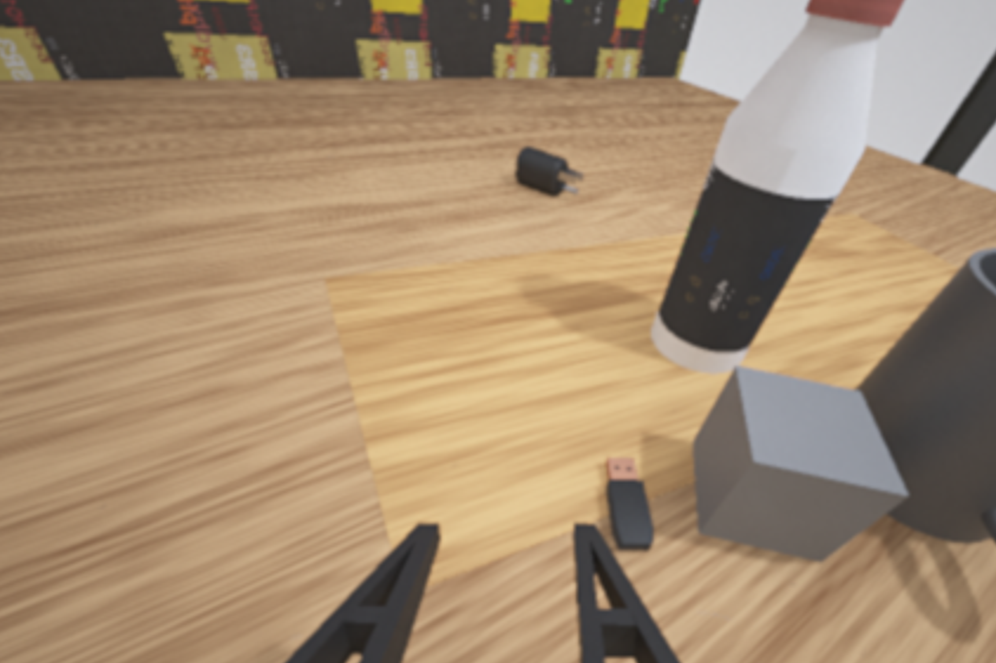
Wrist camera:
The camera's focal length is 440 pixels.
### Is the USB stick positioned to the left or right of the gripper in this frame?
right

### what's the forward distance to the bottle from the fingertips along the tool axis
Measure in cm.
12.4

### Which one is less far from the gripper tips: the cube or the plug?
cube

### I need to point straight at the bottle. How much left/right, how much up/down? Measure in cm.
right by 9.8 / up by 7.7

